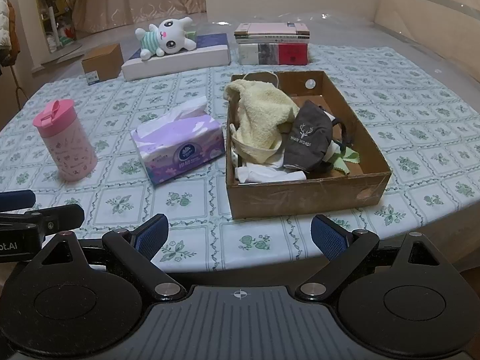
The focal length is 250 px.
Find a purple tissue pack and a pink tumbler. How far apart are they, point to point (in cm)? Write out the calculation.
Purple tissue pack: pixel (177, 149), depth ~ 36.9 cm
Pink tumbler: pixel (66, 141), depth ~ 36.7 cm
Gap across the image ~ 21.6 cm
Depth gap = 36.9 - 36.7 = 0.2 cm
Straight-line distance = sqrt(gap across the image**2 + depth gap**2) = sqrt(21.6**2 + 0.2**2) = 21.6 cm
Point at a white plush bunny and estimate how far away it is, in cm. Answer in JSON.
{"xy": [164, 39], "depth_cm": 70.3}
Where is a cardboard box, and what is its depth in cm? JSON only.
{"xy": [310, 194], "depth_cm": 29.8}
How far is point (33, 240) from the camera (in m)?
0.105
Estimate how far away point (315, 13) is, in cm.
142.4
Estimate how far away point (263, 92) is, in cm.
39.2
